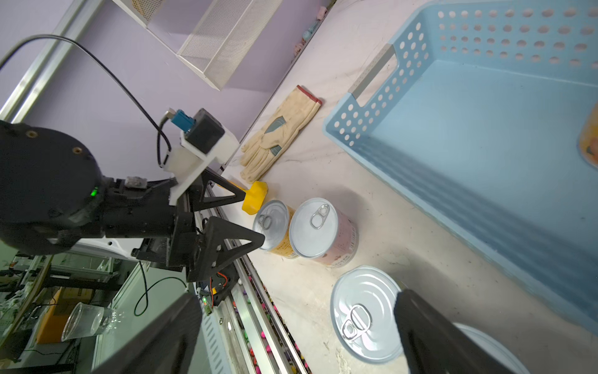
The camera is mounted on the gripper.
Pixel [449, 299] lies at roughly 21.1 centimetres from the camera.
Pixel [358, 250] lies at roughly 28.7 centimetres from the camera.
Pixel [466, 76] lies at roughly 28.8 centimetres from the camera.
Pixel [312, 283] lies at roughly 30.8 centimetres from the camera.
Pixel [76, 211] lies at roughly 13.4 centimetres from the camera.
Pixel [337, 191] lies at roughly 34.7 centimetres from the camera.
The direct distance between pixel [358, 250] and pixel [466, 76] works out to 26.7 centimetres.
